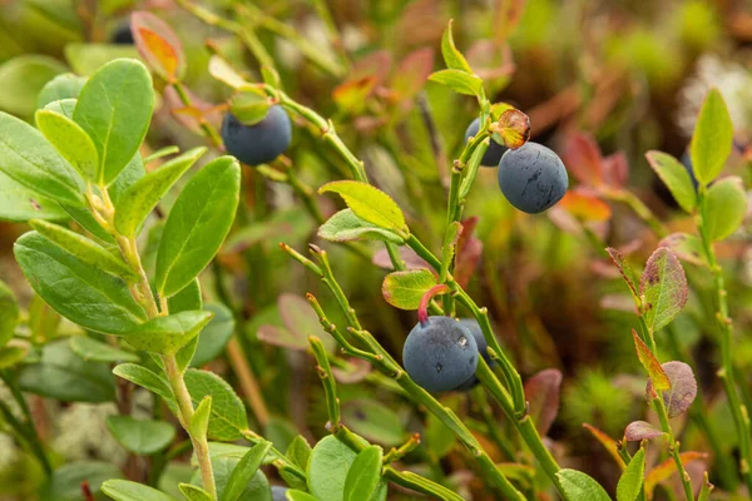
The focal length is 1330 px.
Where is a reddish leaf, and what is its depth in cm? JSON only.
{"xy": [158, 45], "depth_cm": 18.2}
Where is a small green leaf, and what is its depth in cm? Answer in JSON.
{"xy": [197, 224], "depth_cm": 13.6}
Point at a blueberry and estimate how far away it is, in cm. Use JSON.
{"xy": [440, 353], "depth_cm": 13.7}
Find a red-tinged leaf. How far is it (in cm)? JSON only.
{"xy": [663, 288], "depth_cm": 14.6}
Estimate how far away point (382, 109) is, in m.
0.221
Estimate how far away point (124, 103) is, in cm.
13.7
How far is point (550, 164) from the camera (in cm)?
14.2
